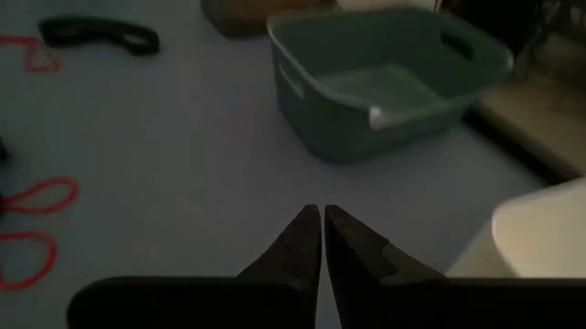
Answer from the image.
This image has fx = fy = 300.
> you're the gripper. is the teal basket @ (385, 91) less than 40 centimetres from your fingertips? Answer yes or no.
Yes
